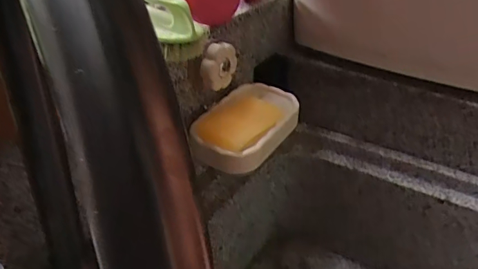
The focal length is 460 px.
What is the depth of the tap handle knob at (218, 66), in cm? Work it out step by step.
Edges: (218, 42), (218, 90)
Physical size ~ 5.6 cm
Apparent size = 90 - 42 = 48 px
Distance = focal length * physical size / apparent size = 460 * 5.6 / 48 = 53.7 cm
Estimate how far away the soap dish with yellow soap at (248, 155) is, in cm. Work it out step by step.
Edges: (205, 164), (280, 89)
Physical size ~ 12.7 cm
Apparent size = sqrt((280 - 205)**2 + (164 - 89)**2) = 106 px
Distance = focal length * physical size / apparent size = 460 * 12.7 / 106 = 55.1 cm
